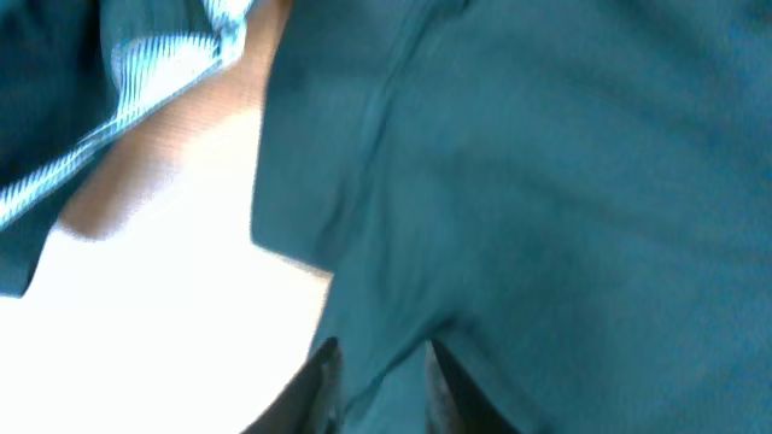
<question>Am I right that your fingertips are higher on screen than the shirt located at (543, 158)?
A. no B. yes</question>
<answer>A</answer>
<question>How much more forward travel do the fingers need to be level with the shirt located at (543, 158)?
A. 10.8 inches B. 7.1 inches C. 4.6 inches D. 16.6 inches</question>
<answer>B</answer>
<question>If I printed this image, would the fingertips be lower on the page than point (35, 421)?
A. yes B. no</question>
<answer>B</answer>
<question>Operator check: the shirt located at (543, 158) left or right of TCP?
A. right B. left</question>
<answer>A</answer>
